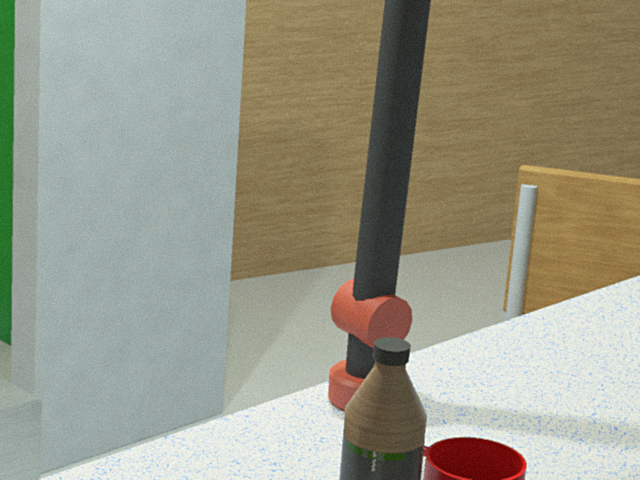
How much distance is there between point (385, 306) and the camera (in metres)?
1.597

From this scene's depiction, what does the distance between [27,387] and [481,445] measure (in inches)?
78.43

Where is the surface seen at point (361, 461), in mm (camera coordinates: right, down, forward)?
(34, 181, 1286)

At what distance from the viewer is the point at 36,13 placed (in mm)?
3003

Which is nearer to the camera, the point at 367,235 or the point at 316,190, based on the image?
the point at 367,235

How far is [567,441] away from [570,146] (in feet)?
11.717

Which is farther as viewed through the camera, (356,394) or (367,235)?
(367,235)

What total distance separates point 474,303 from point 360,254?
9.584 feet

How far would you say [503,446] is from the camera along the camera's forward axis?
140.6 centimetres

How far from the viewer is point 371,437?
127.5 cm

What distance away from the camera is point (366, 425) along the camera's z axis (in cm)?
127.5

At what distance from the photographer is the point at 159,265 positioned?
3.395 metres

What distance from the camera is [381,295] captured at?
5.263ft

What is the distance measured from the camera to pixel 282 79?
4.407 meters

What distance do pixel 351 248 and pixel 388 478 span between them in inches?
135.75

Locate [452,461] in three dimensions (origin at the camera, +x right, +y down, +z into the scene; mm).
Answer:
(119, 199, 1419)

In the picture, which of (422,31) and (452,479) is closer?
(452,479)

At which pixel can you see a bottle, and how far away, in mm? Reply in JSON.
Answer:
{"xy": [384, 420], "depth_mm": 1272}
